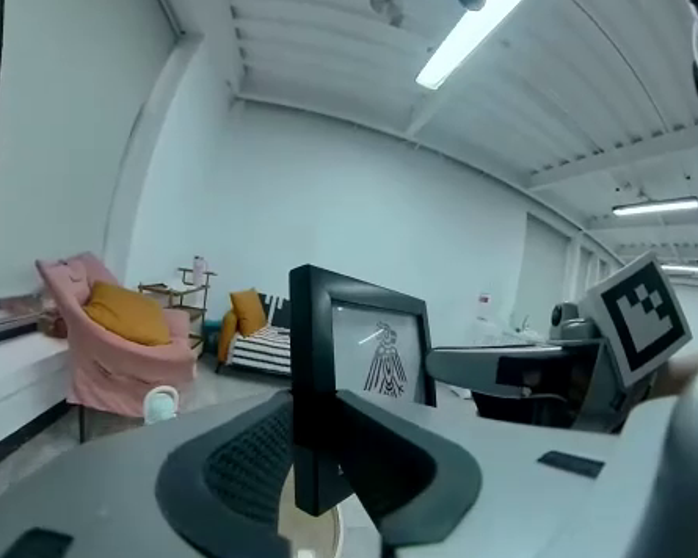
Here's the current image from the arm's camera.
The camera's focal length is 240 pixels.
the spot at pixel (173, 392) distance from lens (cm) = 45
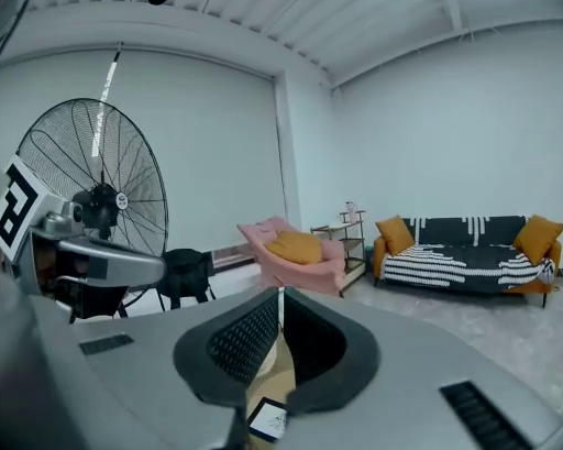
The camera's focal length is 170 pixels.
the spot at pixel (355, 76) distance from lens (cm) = 172
